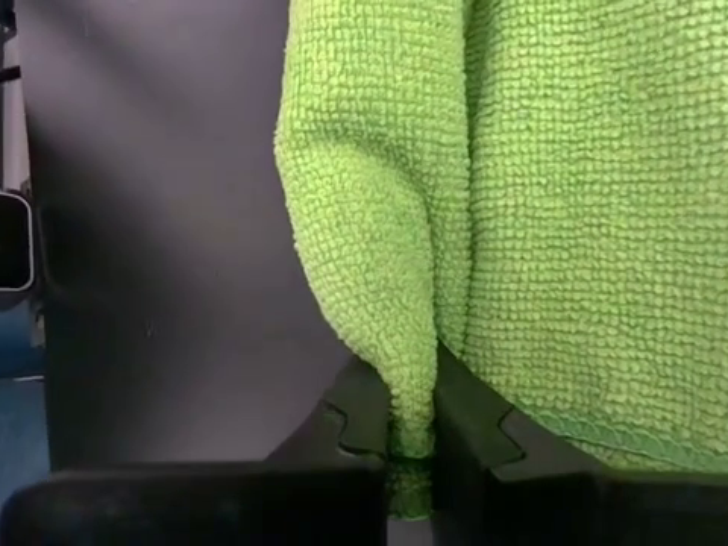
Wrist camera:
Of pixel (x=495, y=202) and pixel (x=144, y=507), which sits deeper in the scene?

pixel (x=495, y=202)

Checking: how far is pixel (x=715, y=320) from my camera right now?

8.6 cm

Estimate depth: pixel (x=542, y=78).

10.3 cm

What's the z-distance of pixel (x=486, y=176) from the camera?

10.8 cm

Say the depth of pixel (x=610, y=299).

9.6 cm

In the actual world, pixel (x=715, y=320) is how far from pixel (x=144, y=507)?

9.4 cm

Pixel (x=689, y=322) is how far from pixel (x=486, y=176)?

4.8 cm

